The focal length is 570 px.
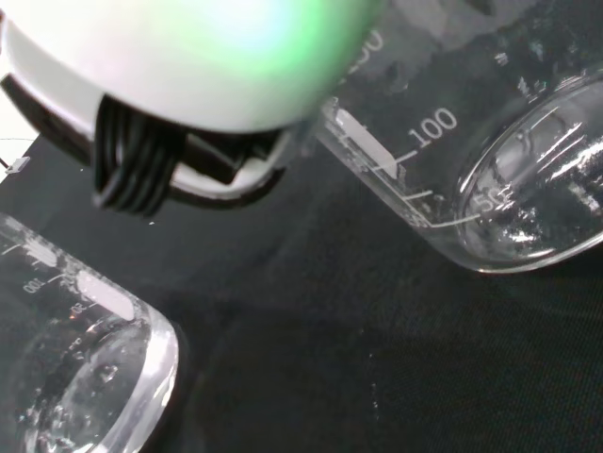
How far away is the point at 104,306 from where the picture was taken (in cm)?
16.9

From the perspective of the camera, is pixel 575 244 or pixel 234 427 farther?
pixel 234 427

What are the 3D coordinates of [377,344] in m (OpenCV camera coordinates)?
(0.018, 0.029, 0.141)

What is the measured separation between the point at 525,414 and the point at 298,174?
0.128 metres

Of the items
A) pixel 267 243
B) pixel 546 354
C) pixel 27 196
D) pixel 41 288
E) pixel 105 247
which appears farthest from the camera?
pixel 27 196

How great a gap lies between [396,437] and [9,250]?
0.109m

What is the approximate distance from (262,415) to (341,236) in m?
0.057

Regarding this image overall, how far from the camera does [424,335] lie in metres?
0.134

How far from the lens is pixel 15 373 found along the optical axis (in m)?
0.148

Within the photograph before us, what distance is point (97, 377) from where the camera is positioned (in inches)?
6.39

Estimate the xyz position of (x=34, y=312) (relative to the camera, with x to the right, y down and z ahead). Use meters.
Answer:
(-0.071, 0.023, 0.153)

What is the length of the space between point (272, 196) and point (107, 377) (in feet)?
0.286

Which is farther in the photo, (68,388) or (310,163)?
(310,163)

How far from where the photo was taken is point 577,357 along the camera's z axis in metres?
0.109

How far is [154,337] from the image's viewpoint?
0.589 ft

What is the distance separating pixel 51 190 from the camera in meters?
0.417

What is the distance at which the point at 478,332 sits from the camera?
126 mm

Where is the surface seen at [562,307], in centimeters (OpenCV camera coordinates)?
(5.2, 1.6, 11.8)

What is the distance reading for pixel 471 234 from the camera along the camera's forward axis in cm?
13.5

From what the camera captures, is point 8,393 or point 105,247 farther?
point 105,247

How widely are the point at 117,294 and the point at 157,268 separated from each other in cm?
6.2

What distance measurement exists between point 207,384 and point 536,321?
9.7 centimetres

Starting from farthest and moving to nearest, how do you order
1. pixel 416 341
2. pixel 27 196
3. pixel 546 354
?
pixel 27 196, pixel 416 341, pixel 546 354
